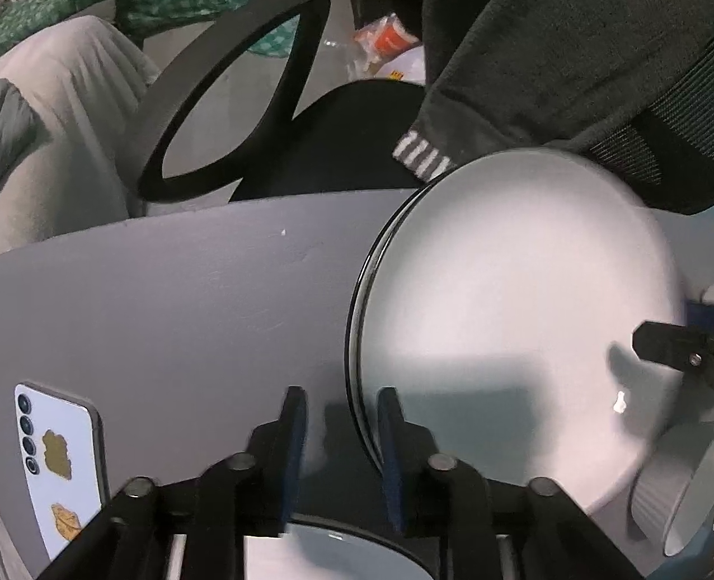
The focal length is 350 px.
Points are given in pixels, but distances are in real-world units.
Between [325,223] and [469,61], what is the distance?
30.5cm

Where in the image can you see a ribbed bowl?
(677, 490)

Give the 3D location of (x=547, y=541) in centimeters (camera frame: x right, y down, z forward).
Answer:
(3.9, 4.9, 4.6)

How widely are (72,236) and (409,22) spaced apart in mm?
391

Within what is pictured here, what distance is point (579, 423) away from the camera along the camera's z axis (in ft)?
0.453

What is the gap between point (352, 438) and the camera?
0.495ft

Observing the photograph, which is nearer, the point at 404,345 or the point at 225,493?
the point at 225,493

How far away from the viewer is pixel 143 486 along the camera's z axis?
0.194ft

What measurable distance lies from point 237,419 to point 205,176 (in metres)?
0.275

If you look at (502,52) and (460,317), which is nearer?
(460,317)

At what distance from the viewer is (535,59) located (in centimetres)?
26.3

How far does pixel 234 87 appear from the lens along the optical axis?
33.38 inches

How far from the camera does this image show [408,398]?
128 mm

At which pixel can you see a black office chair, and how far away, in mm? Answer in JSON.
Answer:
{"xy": [341, 144], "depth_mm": 383}

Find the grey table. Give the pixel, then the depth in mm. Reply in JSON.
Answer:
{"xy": [172, 295], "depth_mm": 146}

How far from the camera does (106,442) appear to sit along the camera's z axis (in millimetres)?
134

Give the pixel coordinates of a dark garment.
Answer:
(564,43)

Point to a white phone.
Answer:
(56, 451)

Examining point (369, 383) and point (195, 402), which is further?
point (195, 402)

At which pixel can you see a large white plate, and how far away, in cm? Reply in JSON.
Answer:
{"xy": [508, 295], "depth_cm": 14.2}

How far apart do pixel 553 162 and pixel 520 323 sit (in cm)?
7.3

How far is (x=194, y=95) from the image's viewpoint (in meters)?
0.221

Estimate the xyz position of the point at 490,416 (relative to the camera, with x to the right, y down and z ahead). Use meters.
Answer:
(0.060, 0.055, 0.137)
